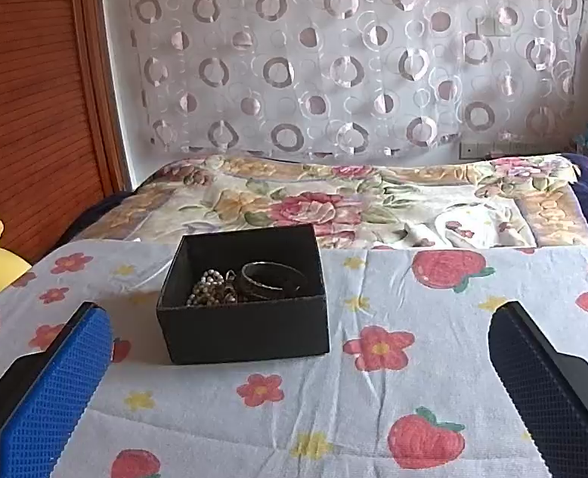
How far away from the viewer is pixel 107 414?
0.313m

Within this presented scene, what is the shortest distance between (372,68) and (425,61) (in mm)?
251

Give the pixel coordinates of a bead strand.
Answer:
[209,287]

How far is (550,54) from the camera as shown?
1787 mm

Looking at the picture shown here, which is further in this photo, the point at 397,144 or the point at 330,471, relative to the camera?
the point at 397,144

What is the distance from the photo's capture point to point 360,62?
202.3 cm

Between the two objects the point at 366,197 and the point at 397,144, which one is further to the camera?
the point at 397,144

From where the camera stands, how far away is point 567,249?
1.454 ft

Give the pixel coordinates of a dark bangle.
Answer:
[273,277]

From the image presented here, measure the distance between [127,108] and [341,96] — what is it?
1.147 meters

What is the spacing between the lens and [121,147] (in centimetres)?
238.5

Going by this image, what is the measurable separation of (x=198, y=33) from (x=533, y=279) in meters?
2.096

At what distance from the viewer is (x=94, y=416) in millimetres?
312

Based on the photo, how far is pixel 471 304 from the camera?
1.289 ft

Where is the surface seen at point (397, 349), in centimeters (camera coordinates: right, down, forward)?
(8.1, 8.9, 35.7)

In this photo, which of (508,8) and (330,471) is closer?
(330,471)

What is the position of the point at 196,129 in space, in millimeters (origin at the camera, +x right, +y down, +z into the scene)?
(-508, -556, 2321)

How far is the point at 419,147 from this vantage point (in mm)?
2157

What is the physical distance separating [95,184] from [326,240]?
78.5 centimetres
